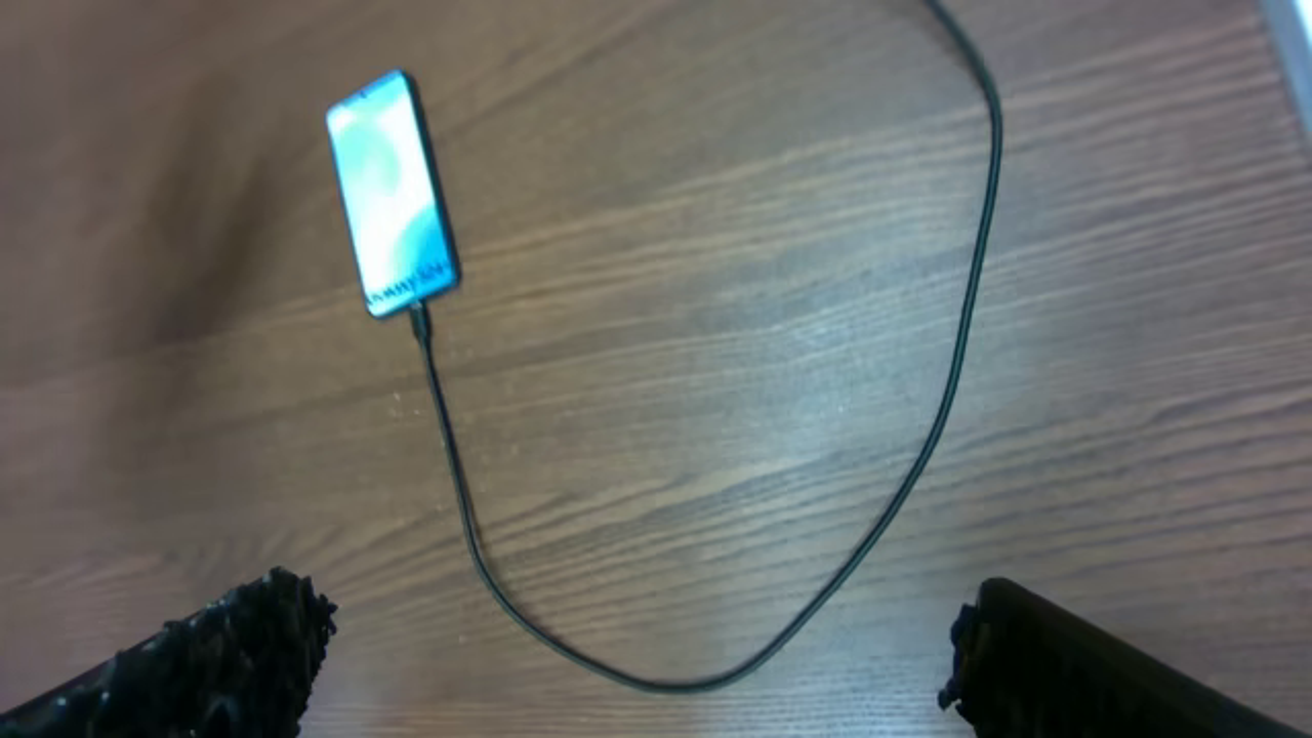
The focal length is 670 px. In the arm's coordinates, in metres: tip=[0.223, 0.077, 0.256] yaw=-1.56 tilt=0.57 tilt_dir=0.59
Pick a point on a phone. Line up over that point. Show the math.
Phone: pixel (398, 224)
Going straight down, the gripper lands at: (822, 456)
Error right in the picture ≈ -0.273 m
Error up in the picture ≈ 0.142 m
Picture right, in the arm's axes = (cos(yaw), sin(yaw)) = (cos(-1.56), sin(-1.56)) = (0.011, -1.000)
Picture up, in the arm's axes = (-sin(yaw), cos(yaw)) = (1.000, 0.011)
Move = error right × picture right + error up × picture up = -0.273 × (0.011, -1.000) + 0.142 × (1.000, 0.011) = (0.139, 0.275) m
New position = tip + move = (0.223, 0.077) + (0.139, 0.275) = (0.362, 0.352) m
Distance to move = √(0.139² + 0.275²) = 0.308 m
Lined up before moving (within 0.02 m)? 0.308 ≥ 0.02, so no
